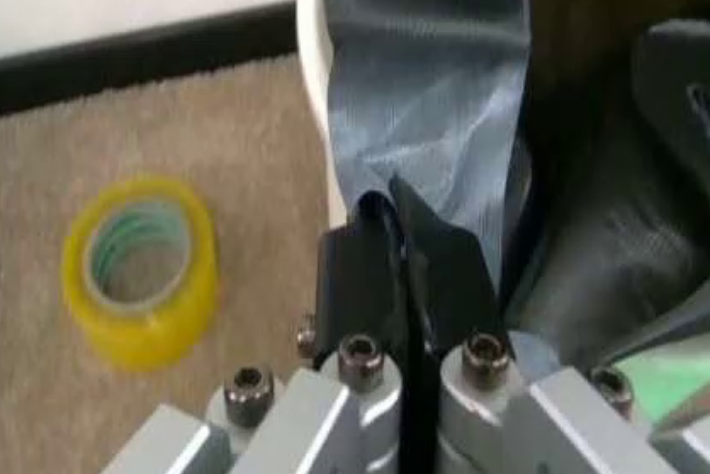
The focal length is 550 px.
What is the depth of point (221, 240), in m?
0.50
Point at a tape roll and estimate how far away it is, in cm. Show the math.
Position in the image: (148, 332)
Opposite edges: (61, 274), (216, 274)
Apparent span = 216 - 61 = 155 px
Real span ≈ 12.1 cm
Distance from the camera = focal length * real span / apparent span = 550 * 12.1 / 155 = 42.9 cm
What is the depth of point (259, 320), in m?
0.47
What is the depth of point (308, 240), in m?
0.51
